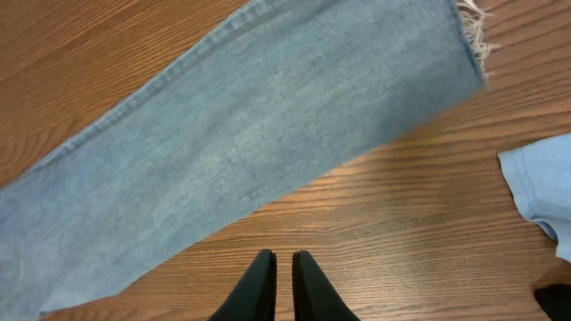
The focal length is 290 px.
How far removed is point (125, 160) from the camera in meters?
0.371

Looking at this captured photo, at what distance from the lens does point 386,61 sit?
248 mm

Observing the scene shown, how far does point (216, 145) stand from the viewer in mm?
321

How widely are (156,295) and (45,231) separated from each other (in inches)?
8.84

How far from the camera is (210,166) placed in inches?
12.97

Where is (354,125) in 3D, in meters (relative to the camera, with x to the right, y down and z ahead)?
(0.066, -0.031, 0.267)

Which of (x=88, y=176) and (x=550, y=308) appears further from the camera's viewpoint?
(x=88, y=176)

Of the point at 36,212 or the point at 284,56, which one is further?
the point at 36,212

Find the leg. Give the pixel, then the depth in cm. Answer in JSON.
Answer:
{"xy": [250, 134], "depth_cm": 30.5}

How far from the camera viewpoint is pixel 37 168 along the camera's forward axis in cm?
43.5

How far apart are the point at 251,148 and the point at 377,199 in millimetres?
137

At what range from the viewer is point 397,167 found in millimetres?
262

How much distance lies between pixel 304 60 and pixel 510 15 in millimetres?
161

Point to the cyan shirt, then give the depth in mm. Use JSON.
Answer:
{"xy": [540, 193], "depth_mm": 227}

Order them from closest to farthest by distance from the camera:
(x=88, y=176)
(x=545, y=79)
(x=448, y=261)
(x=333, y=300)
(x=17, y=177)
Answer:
1. (x=333, y=300)
2. (x=545, y=79)
3. (x=448, y=261)
4. (x=88, y=176)
5. (x=17, y=177)

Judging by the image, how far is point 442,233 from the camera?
25.9cm

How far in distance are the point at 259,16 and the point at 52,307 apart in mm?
581

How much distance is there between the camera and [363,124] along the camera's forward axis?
0.868 feet

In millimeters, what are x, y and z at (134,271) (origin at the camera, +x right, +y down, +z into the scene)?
(-210, 159, 406)
